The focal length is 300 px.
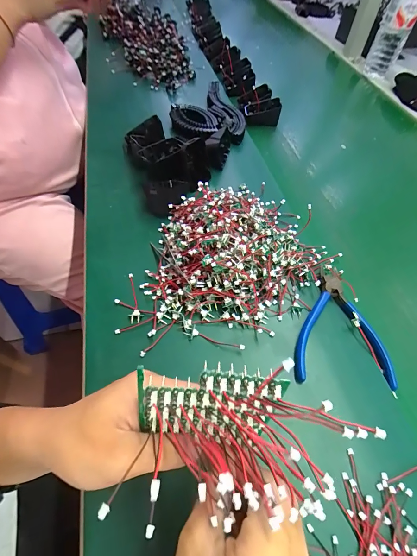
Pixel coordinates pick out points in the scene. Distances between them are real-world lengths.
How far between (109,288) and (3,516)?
278 mm

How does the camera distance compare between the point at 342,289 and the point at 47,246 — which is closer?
the point at 342,289

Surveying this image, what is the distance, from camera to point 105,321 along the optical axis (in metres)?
0.328

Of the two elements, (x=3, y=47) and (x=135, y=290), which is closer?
(x=135, y=290)

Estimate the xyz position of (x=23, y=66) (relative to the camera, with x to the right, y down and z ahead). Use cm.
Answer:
(-29.1, -33.3, 46.5)

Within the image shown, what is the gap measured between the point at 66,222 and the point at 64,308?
1.453 feet

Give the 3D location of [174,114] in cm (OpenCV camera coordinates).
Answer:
(-6.5, -31.5, 57.0)

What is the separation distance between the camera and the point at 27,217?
1.729ft

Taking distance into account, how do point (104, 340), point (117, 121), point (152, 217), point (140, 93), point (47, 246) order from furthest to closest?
point (117, 121) > point (140, 93) > point (47, 246) > point (152, 217) > point (104, 340)

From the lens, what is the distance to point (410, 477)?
24.8 centimetres

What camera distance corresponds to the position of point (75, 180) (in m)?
0.606

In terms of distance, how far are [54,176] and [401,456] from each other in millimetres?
652

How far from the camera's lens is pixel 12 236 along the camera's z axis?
51.5cm

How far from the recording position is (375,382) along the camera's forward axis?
303 mm

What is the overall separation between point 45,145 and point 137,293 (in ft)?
1.617

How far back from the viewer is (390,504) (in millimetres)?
237

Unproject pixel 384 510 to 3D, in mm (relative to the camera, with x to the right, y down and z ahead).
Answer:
(139, 185, 234)

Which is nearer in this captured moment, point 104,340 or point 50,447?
point 50,447

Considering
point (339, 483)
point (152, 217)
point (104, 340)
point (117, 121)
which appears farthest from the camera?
point (117, 121)

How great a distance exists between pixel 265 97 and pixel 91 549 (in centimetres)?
73.9

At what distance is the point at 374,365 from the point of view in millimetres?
313

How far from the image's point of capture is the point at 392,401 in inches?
11.56

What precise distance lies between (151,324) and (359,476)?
23.5 cm
